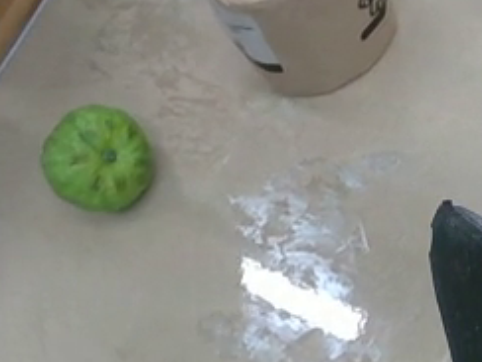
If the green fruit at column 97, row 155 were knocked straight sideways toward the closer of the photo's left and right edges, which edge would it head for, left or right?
Left

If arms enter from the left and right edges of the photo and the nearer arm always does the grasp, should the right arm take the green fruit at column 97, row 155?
No

